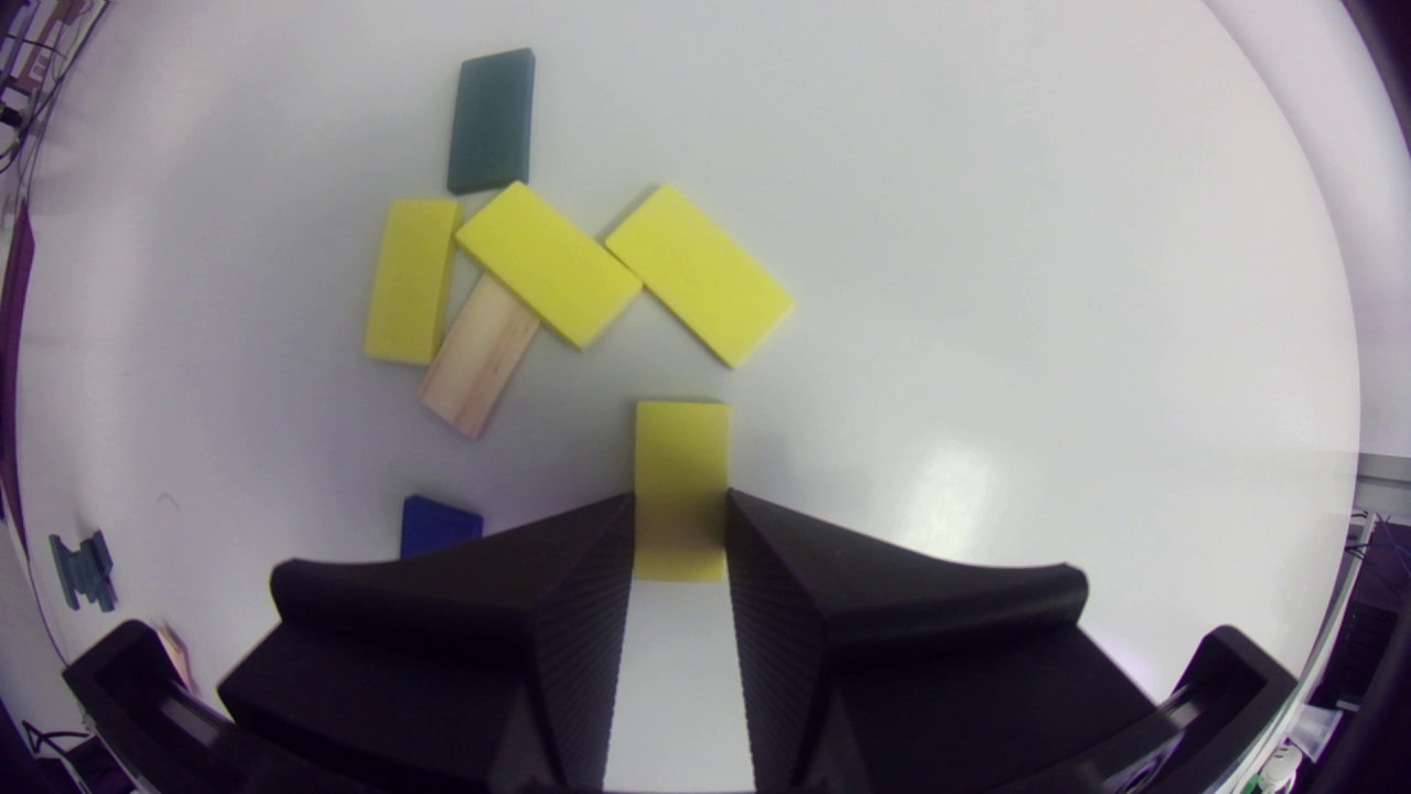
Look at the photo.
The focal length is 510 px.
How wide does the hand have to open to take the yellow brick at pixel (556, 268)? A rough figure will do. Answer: 2 cm
